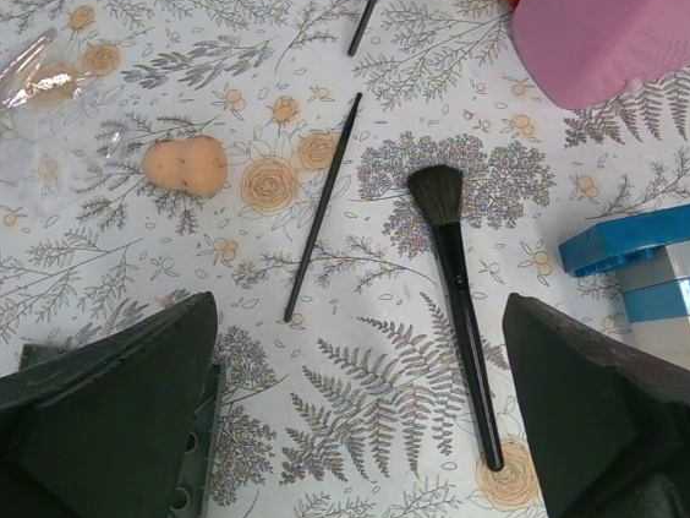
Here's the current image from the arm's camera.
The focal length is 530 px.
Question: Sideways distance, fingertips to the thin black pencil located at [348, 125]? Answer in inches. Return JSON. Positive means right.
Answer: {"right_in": -0.3}

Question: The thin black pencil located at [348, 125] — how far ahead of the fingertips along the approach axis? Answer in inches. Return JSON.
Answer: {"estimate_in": 8.4}

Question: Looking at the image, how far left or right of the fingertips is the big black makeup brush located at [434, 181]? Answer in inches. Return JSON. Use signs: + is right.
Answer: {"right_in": 1.9}

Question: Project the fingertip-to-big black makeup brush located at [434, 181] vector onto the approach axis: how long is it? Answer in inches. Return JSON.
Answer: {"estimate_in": 6.5}

